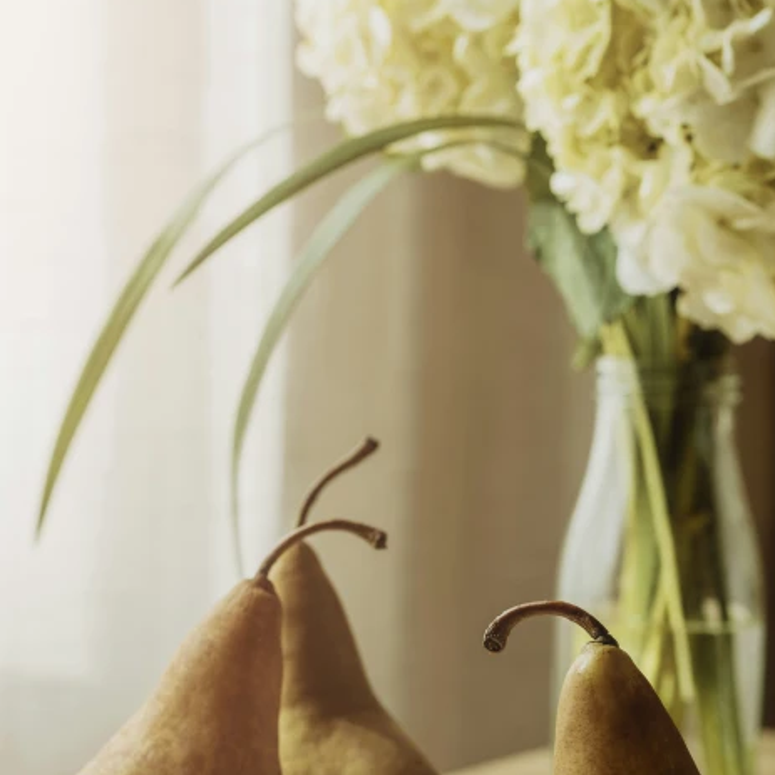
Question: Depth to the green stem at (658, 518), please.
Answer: 0.871 m.

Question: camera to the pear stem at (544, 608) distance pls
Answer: 0.648 m.

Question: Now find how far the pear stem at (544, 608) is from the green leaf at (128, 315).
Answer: 0.209 m.

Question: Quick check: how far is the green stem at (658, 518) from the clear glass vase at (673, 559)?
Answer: 0.015 m.

